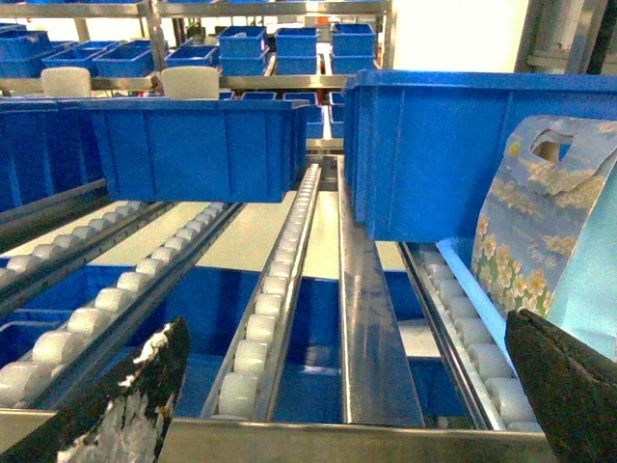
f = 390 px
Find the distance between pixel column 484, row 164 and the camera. The distance from the camera to pixel column 484, row 164 is 392 millimeters.
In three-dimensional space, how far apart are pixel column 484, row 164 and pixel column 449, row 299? The distance separating pixel column 484, row 164 and pixel column 449, row 299 is roughly 145 millimeters.
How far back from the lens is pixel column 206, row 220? Pixel column 206, row 220 lies at roughly 602 millimeters from the camera.
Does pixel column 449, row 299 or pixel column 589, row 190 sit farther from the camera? Between pixel column 449, row 299 and pixel column 589, row 190, the object deeper in the scene is pixel column 449, row 299.
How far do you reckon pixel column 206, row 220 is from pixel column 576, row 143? In the real scene, pixel column 206, row 220 and pixel column 576, row 143 are separated by 493 millimeters, point to point.
